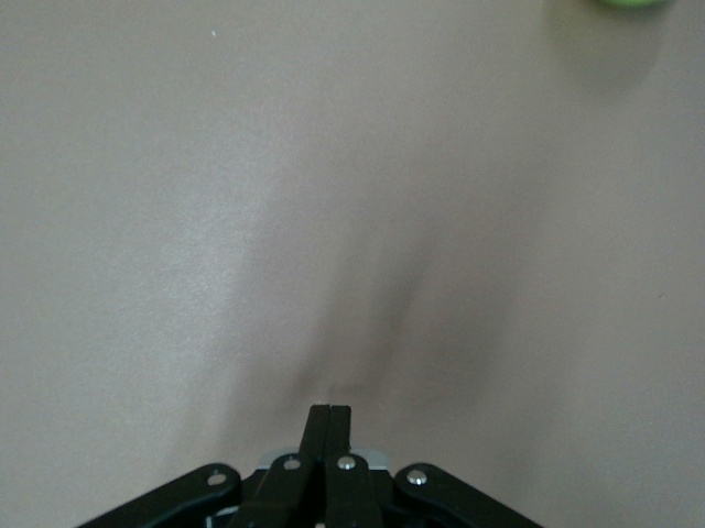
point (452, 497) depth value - 0.101m
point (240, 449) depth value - 0.158m
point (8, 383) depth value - 0.149m
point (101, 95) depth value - 0.152m
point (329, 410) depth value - 0.155m
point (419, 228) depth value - 0.166m
